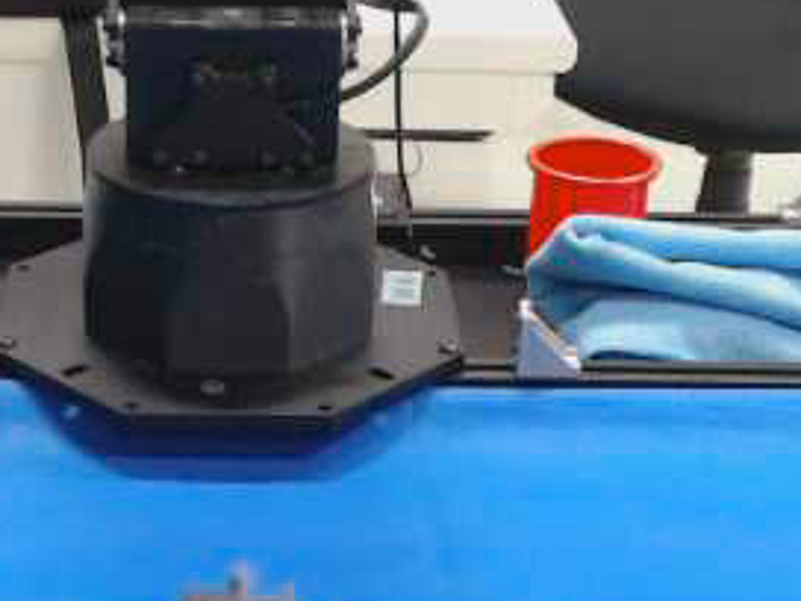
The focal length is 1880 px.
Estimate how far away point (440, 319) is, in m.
0.807
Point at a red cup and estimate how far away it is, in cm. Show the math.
Pixel: (590, 187)
Edge pixels: (532, 199), (658, 156)
Size in pixels = √((658 − 532)² + (199 − 156)²) = 133 px
True size ≈ 6.2 cm
Depth = focal length × true size / size in pixels = 1880 × 6.2 / 133 = 87.6 cm
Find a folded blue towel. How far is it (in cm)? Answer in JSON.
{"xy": [693, 287], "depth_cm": 83.8}
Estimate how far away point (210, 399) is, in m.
0.738
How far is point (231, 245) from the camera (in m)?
0.721
